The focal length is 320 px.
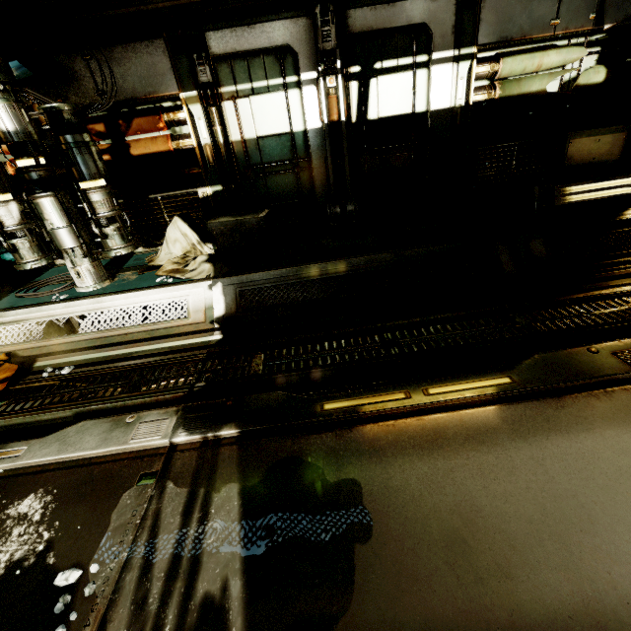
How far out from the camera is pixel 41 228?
140 inches

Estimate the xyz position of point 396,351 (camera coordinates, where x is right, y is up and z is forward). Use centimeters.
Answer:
(72, -32, 278)

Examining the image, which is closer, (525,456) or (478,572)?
(478,572)

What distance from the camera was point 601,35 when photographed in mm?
4469

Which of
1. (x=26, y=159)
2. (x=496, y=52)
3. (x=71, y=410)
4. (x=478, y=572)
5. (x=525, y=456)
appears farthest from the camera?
(x=496, y=52)

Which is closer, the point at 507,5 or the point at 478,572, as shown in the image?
the point at 478,572

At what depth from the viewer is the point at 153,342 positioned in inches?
139

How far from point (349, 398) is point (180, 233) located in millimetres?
3526

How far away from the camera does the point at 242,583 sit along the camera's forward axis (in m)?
1.47

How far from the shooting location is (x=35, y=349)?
11.8 feet

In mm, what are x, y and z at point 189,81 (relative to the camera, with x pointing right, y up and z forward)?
(-1692, 3151, 4246)

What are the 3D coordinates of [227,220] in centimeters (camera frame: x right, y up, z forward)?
(-116, 125, 416)

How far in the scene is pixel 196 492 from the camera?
1.89 metres

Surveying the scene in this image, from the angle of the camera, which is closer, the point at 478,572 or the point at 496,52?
the point at 478,572

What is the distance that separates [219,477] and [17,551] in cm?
110

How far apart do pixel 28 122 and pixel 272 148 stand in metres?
2.79

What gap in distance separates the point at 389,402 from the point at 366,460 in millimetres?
470

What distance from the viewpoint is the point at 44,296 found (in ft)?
13.2

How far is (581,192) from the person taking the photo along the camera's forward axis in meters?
4.21

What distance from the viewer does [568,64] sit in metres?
4.61

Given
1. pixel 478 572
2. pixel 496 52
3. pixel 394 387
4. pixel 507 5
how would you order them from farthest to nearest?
pixel 496 52, pixel 507 5, pixel 394 387, pixel 478 572

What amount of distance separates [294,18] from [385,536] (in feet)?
18.0

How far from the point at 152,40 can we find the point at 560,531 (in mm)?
6101
